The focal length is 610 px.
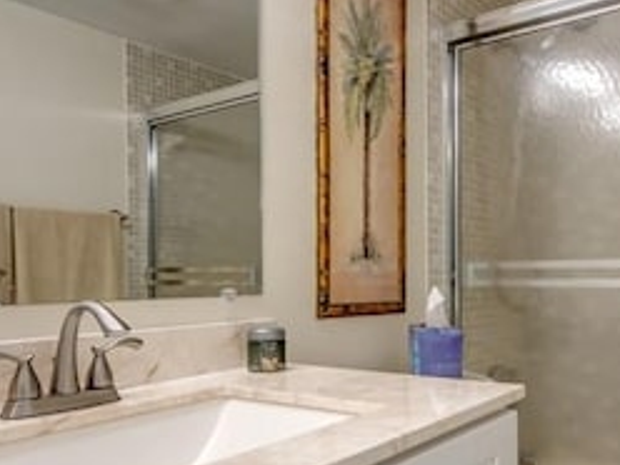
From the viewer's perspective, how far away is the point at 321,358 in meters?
1.40

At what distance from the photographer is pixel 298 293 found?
1366 millimetres

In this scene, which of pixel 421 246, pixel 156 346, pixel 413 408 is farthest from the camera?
pixel 421 246

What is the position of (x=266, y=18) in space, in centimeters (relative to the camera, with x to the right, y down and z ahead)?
(-8, -44, 135)

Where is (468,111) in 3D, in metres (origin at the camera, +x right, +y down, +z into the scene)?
(0.53, -0.38, 1.97)

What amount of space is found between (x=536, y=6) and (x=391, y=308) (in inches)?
38.9

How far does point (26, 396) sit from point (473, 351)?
137cm

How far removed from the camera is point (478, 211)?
6.44ft

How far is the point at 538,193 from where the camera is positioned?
6.42ft

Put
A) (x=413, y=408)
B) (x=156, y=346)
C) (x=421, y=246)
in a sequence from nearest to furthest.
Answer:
(x=413, y=408)
(x=156, y=346)
(x=421, y=246)

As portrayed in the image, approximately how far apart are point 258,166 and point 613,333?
1.24 metres

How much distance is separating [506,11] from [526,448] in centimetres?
136

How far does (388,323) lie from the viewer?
162 cm

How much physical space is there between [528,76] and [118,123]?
1380mm

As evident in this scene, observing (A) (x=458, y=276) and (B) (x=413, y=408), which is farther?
(A) (x=458, y=276)

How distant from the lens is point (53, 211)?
99cm

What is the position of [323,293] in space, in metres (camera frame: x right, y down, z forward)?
(0.04, 0.15, 1.41)

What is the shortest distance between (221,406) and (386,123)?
3.14 feet

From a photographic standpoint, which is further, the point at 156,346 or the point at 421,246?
the point at 421,246

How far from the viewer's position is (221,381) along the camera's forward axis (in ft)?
3.49

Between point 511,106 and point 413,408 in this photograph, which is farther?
point 511,106

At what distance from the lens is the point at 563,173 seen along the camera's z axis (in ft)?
6.29

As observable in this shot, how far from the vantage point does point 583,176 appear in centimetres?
188
